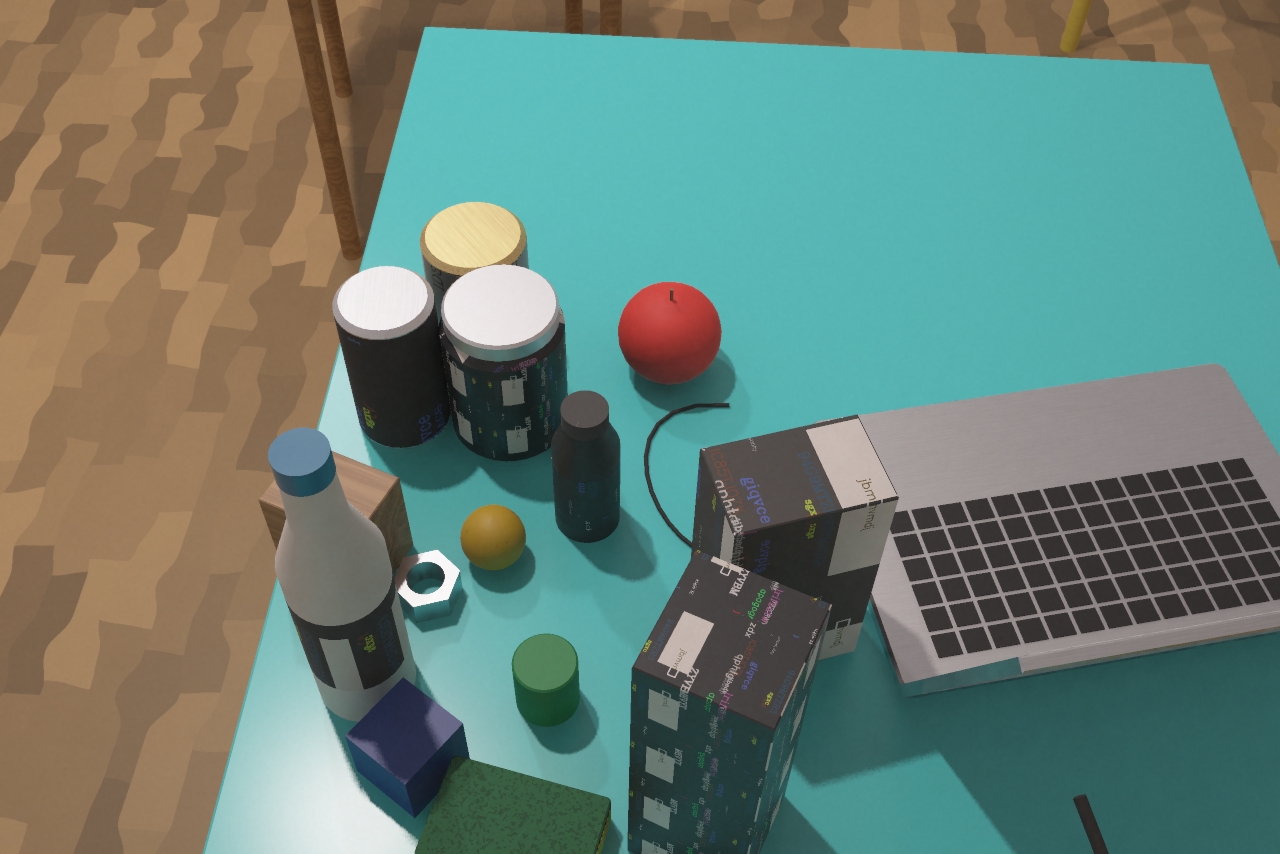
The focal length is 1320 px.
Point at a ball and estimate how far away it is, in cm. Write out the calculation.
Position in the image: (493, 537)
Edge pixels: (460, 537), (525, 537)
Apparent size = 525 - 460 = 65 px
Real size: about 4.2 cm
Distance from the camera = focal length * real size / apparent size = 1320 * 4.2 / 65 = 85.3 cm
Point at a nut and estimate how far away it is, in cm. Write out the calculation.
Position in the image: (428, 570)
Edge pixels: (422, 553), (436, 618)
Apparent size = sqrt((436 - 422)^2 + (618 - 553)^2) = 66 px
Real size: about 4.4 cm
Distance from the camera = focal length * real size / apparent size = 1320 * 4.4 / 66 = 88.0 cm
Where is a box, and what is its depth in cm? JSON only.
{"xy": [719, 710], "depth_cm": 58.2}
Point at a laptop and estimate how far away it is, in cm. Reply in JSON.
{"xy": [1074, 528], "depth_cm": 88.9}
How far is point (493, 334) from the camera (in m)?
0.85
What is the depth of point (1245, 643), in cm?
85.1
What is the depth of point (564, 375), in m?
0.90
